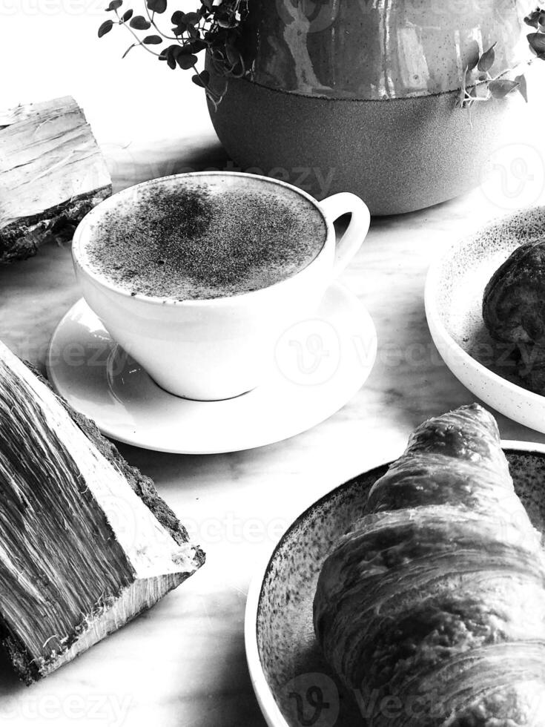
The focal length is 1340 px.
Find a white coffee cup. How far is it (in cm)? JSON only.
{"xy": [216, 323], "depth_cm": 55.3}
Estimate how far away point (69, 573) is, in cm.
49.3
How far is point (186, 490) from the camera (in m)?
0.566
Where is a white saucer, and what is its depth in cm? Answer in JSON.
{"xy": [225, 423], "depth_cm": 58.0}
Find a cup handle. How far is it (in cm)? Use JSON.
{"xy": [353, 228], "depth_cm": 64.6}
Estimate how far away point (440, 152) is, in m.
0.688
